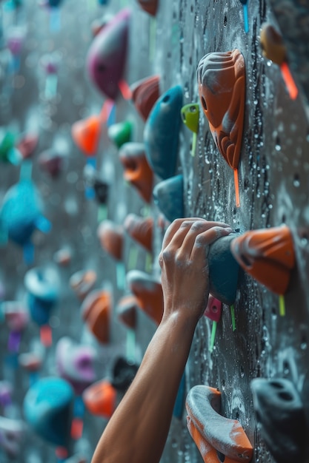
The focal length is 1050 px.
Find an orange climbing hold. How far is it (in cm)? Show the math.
Position in the image: (224, 100)
Edge pixels: (219, 52), (233, 168)
Size in pixels = √((233 − 219)² + (168 − 52)²) = 117 px
Actual size ≈ 20.0 cm
Depth = focal length × actual size / size in pixels = 1050 × 20.0 / 117 = 179.5 cm
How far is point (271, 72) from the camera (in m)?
1.651
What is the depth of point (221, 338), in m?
1.983
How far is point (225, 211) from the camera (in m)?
1.944
